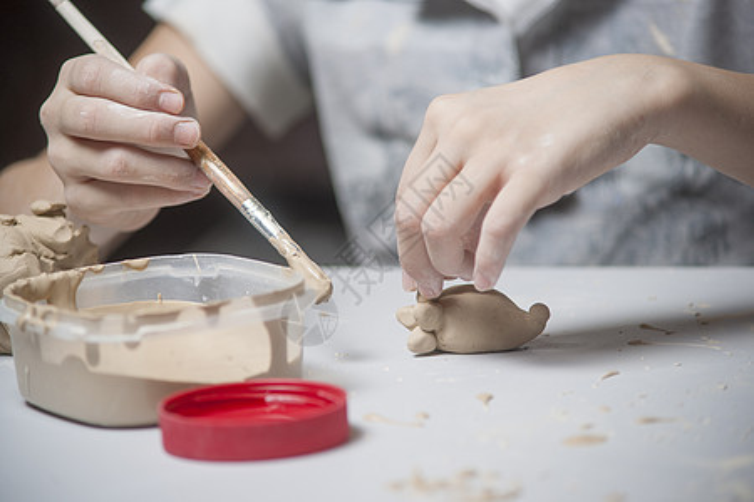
distance from the lump of clay @ <469, 322> to the red plastic lid @ <253, 420> (millimetres):
155
foreground pick, the red plastic lid @ <253, 420> vs point <505, 15>:
red plastic lid @ <253, 420>
the lump of clay @ <469, 322> vs point <218, 429> closest:
point <218, 429>
point <178, 402> depth (millimetres):
573
measured depth of point <687, 380> (millimetres):
629
